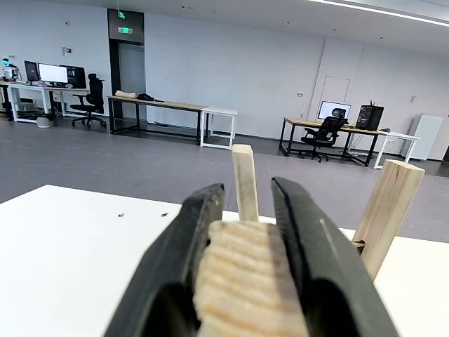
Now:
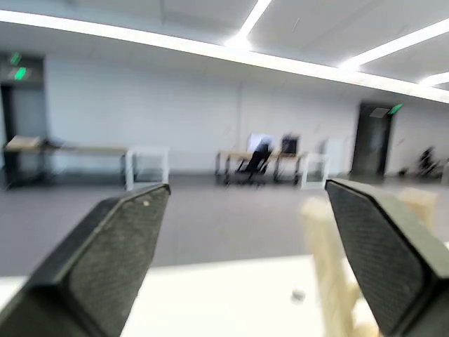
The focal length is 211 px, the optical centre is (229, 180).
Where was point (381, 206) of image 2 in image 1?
on the gripper
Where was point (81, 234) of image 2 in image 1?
on the gripper
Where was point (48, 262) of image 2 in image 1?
on the gripper
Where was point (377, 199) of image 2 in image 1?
on the gripper
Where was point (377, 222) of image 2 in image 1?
on the gripper
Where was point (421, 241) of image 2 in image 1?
on the gripper
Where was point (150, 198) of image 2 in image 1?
on the gripper
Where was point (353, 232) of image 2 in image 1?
on the gripper
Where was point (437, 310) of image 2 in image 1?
on the gripper
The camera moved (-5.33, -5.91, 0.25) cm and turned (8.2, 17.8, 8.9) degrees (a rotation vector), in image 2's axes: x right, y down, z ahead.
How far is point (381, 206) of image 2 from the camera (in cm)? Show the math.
Same point in image 1: it moves with the camera, so can't triangulate
Estimated depth ≈ 6.4 cm
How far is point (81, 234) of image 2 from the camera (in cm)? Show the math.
Same point in image 1: it moves with the camera, so can't triangulate
Estimated depth ≈ 5.5 cm
